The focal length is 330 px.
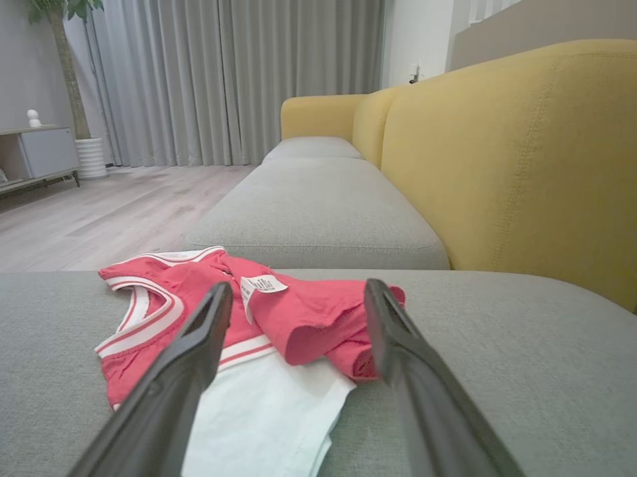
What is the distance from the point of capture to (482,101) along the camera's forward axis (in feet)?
2.113

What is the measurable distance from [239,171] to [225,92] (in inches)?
34.58

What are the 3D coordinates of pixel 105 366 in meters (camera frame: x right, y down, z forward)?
(-0.166, 0.100, 0.234)

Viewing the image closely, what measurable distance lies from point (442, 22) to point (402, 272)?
1.737 meters

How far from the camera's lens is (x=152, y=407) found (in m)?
0.060

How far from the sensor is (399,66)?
8.532 ft

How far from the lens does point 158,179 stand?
9.512ft

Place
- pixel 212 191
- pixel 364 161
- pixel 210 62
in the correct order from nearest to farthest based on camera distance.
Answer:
pixel 364 161 < pixel 212 191 < pixel 210 62

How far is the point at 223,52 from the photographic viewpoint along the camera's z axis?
3.294m

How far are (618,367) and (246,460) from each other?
12.43 inches

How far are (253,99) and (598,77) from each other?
3378mm

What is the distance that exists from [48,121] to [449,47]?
10.329ft

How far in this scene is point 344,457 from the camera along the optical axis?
0.188 meters

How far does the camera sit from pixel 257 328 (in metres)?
0.255

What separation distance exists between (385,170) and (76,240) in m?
1.506

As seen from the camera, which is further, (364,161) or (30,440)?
(364,161)

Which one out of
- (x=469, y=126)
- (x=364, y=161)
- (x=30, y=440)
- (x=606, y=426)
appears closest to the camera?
(x=30, y=440)

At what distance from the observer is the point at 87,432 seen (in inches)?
7.47

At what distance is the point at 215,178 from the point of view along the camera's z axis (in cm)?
294.3

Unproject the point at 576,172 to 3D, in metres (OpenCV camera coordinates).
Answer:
(0.381, -0.097, 0.509)

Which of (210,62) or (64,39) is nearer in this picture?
(64,39)

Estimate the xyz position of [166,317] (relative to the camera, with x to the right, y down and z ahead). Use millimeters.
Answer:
(-138, 71, 283)
